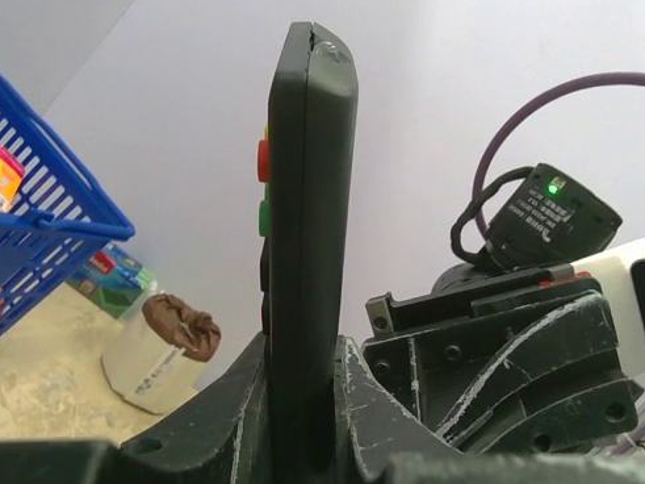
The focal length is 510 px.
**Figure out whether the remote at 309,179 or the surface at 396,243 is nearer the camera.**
The remote at 309,179.

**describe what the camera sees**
A gripper holds a dark remote-like object with colored buttons, with a blue basket and a white container stuffed with something brown on the left and another robot arm on the right, against a pale wall.

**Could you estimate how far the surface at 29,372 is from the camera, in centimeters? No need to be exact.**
58 cm.

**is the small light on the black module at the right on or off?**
on, glowing green

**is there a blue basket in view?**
Yes, part of a blue plastic basket shows at the left edge.

